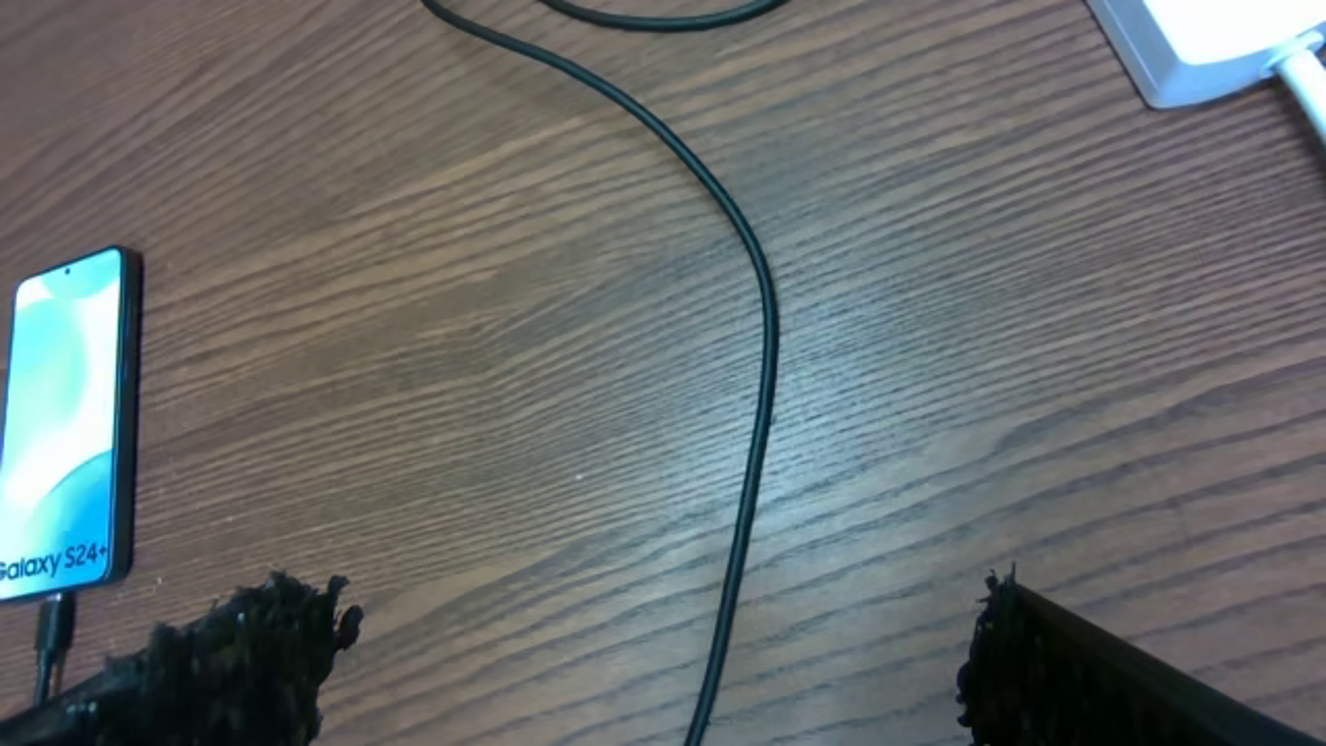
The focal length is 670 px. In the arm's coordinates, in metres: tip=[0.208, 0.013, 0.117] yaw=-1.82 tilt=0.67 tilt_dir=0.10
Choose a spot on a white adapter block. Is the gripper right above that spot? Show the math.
White adapter block: at (1198, 48)
Going straight down, the gripper lands at: (761, 555)
Offset right in the picture: about 0.128 m
Offset up in the picture: about 0.143 m
Picture right, in the arm's axes = (cos(yaw), sin(yaw)) = (cos(-1.82), sin(-1.82)) = (-0.247, -0.969)
Picture up, in the arm's axes = (-sin(yaw), cos(yaw)) = (0.969, -0.247)
Move = offset right * picture right + offset up * picture up = 0.128 * (-0.247, -0.969) + 0.143 * (0.969, -0.247) = (0.107, -0.159) m
Goal = tip + move = (0.208, 0.013) + (0.107, -0.159) = (0.315, -0.146) m
Distance to move = sqrt(0.107^2 + (-0.159)^2) = 0.192 m
Lined up (within 0.02 m)? 0.192 >= 0.02, so no
